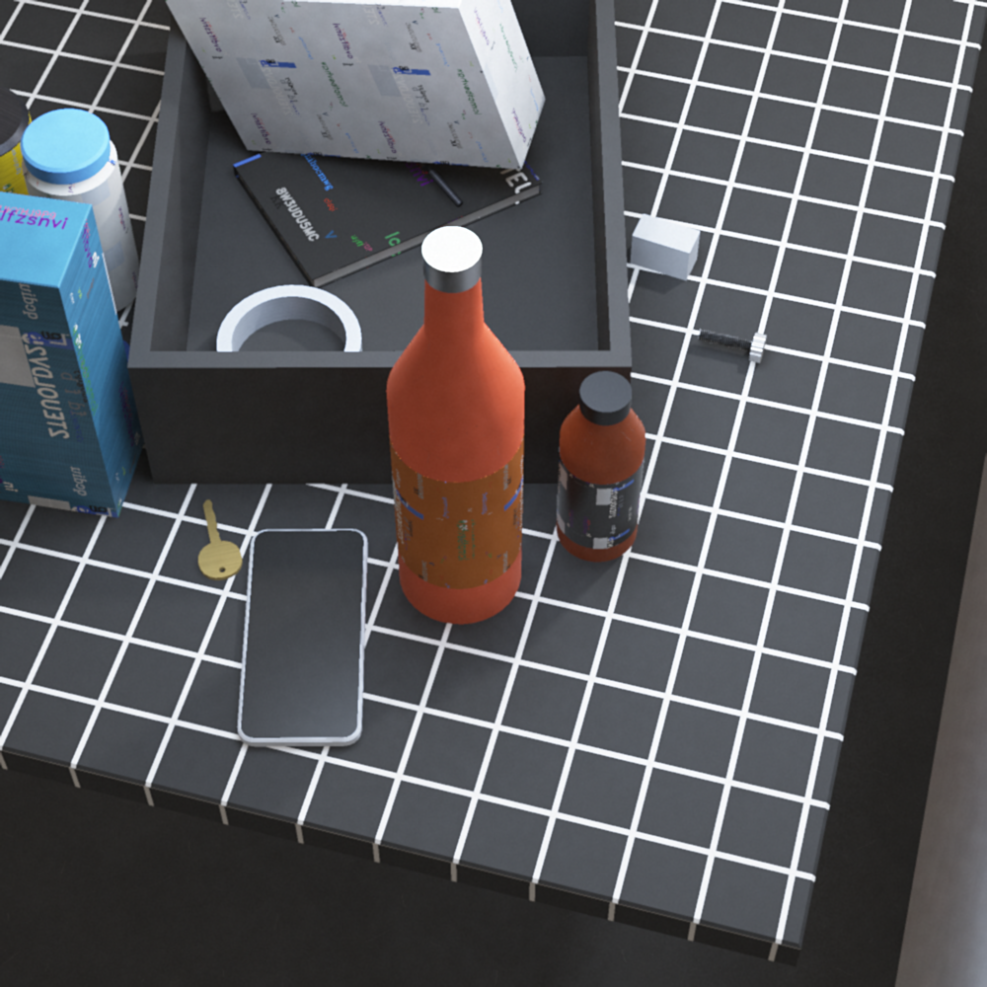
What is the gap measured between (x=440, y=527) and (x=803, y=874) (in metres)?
0.285

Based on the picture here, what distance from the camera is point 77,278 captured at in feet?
3.909

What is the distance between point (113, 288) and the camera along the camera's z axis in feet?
4.643

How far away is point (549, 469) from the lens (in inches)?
53.04

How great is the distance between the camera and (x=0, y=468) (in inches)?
52.05

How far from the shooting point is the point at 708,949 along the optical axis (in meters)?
2.092

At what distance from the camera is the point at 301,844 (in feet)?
7.079

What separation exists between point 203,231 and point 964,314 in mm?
1325

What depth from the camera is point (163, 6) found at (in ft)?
5.304

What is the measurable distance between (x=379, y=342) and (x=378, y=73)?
17.7 cm

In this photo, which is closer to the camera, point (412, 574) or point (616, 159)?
point (412, 574)

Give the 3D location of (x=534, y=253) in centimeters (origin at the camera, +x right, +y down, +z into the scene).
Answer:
(2.8, -16.6, 146.9)

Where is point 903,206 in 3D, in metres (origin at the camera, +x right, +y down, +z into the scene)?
(0.289, -0.202, 1.497)

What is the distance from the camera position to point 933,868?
194.1 cm

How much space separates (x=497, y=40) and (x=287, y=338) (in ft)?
0.791

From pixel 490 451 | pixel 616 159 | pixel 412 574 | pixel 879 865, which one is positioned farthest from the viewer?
pixel 879 865

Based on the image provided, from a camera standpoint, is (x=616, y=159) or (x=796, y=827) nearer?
(x=796, y=827)
